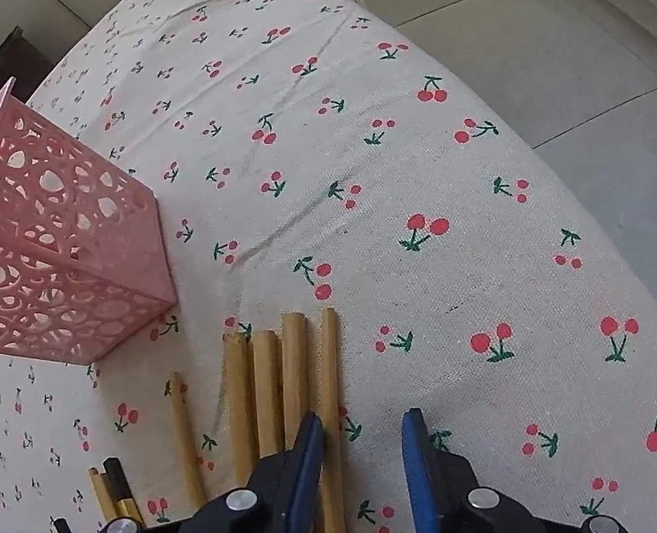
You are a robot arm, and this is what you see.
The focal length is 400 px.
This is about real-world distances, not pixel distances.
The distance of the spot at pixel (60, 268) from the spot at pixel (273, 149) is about 4.0 inches.
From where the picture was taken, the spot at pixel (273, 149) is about 6.8 inches away.
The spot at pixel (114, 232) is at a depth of 5.9 inches.
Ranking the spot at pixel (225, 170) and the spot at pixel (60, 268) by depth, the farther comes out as the spot at pixel (225, 170).
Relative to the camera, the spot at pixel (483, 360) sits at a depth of 4.6 inches.
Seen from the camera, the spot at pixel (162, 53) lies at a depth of 9.2 inches.
